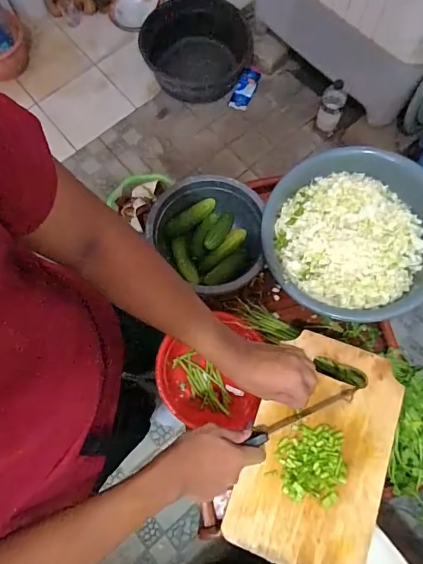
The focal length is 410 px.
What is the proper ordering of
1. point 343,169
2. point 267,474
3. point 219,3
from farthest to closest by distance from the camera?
point 219,3 → point 343,169 → point 267,474

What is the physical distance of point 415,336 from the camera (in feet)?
4.55

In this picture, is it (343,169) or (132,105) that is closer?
(343,169)

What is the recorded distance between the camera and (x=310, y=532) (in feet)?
1.76

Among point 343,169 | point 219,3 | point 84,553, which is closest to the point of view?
point 84,553

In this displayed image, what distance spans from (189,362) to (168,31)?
1464 millimetres

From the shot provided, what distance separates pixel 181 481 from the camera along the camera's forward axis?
45.1cm

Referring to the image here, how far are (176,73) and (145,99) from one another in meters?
0.16

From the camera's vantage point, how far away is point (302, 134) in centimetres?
164.5

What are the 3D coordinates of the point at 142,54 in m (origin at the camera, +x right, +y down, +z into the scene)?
(-0.279, -0.926, 1.642)

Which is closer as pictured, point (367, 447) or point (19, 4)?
point (367, 447)

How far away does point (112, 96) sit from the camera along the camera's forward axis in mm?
1645

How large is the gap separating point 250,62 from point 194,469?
5.158 ft

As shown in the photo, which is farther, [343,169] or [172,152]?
[172,152]

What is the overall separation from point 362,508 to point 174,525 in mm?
878

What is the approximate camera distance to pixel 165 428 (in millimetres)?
659

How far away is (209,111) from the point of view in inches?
64.10

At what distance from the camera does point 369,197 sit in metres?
0.74

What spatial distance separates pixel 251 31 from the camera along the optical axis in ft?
5.18

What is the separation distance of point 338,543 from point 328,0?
1.37m

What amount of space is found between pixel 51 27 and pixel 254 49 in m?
0.90

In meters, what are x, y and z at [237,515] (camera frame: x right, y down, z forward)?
(0.033, 0.302, 0.537)

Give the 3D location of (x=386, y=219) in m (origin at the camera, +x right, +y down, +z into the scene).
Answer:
(0.312, -0.113, 0.735)
